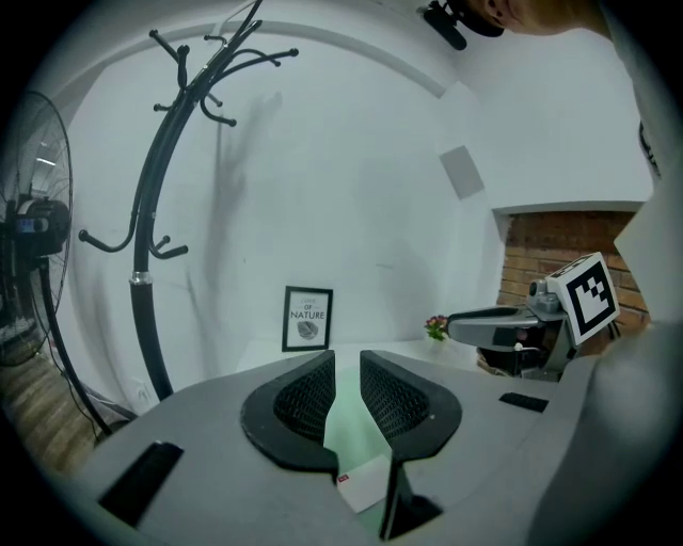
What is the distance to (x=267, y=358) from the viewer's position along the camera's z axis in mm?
395

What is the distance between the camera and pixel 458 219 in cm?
67.5

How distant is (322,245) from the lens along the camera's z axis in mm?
502

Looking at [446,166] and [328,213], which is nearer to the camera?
[328,213]

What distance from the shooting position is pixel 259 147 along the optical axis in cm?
39.4

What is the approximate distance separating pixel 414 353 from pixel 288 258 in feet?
1.873

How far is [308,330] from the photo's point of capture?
48.3cm

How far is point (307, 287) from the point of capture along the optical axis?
0.487 metres

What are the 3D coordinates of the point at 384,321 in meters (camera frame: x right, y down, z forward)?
(0.155, 0.195, 0.614)

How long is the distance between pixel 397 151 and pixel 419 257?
0.441 metres

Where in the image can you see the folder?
[347,428]

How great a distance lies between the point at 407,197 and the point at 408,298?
1.325ft

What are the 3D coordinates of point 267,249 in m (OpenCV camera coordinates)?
(-0.231, -0.069, 0.450)

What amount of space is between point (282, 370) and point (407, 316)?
65.6 cm

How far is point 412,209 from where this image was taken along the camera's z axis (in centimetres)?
59.2

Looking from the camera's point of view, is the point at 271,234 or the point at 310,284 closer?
the point at 271,234

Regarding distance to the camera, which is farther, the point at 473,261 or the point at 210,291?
the point at 473,261

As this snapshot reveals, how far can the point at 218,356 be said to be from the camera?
0.428 metres
